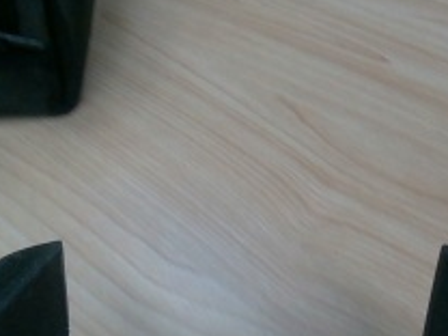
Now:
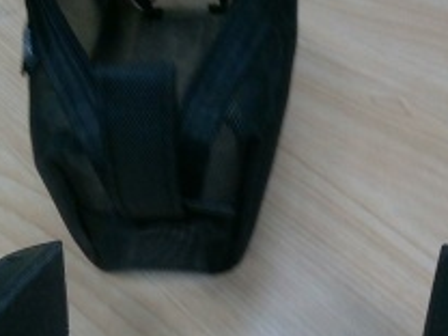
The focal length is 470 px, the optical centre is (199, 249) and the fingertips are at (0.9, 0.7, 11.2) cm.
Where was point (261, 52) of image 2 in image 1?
out of view
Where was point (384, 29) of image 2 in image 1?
out of view
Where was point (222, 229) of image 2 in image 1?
[49, 70]
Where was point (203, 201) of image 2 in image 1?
[19, 35]
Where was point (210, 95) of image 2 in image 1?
out of view
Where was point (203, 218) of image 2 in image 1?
[24, 54]
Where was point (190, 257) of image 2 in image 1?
[28, 100]
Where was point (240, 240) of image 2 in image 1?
[69, 84]
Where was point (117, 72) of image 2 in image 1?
out of view
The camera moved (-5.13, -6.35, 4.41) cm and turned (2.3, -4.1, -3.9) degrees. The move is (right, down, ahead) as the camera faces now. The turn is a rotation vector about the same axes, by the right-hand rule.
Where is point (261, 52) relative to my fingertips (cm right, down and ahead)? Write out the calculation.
Match in image 1: out of view, so can't triangulate
Estimated depth: about 13.2 cm
Right of the camera = (x - centre x) * depth / focal length = (261 - 199) * 13.2 / 470 = 1.7 cm
Down from the camera = (y - centre y) * depth / focal length = (52 - 249) * 13.2 / 470 = -5.5 cm
Offset = (right, down, depth) - fingertips = (1.7, -5.5, 13.2) - (0.9, 0.7, 11.2) = (0.8, -6.2, 2.0) cm
Between the fingers? no
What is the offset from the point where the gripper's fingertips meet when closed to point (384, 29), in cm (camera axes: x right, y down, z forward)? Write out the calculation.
Match in image 1: out of view, so can't triangulate
Estimated depth: about 27.1 cm
Right of the camera: about 10.8 cm
Down from the camera: about -12.8 cm
Offset = (right, down, depth) - fingertips = (10.8, -12.8, 27.1) - (0.9, 0.7, 11.2) = (9.9, -13.5, 15.9) cm
Between the fingers? no
